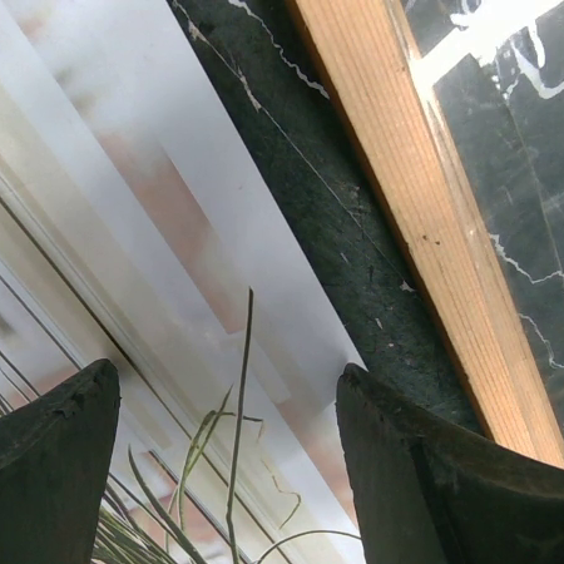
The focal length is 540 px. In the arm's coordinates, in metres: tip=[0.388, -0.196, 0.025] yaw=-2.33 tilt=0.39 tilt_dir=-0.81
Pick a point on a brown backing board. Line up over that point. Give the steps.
Brown backing board: pixel (356, 34)
Spot straight below the gripper: (225, 367)
Offset right in the image ~ 0.027 m
Offset up in the image ~ 0.083 m
Image right, in the arm's axes = (cos(yaw), sin(yaw)) = (cos(-2.33), sin(-2.33)) = (-0.688, -0.725)
Image up, in the arm's axes = (-sin(yaw), cos(yaw)) = (0.725, -0.688)
Move = offset right * image right + offset up * image up = 0.027 * (-0.688, -0.725) + 0.083 * (0.725, -0.688) = (0.042, -0.077) m
Goal = tip + move = (0.388, -0.196) + (0.042, -0.077) = (0.430, -0.273) m
Length of the move = sqrt(0.042**2 + (-0.077)**2) = 0.088 m
Lined up to begin with (within 0.02 m)? 0.088 >= 0.02, so no
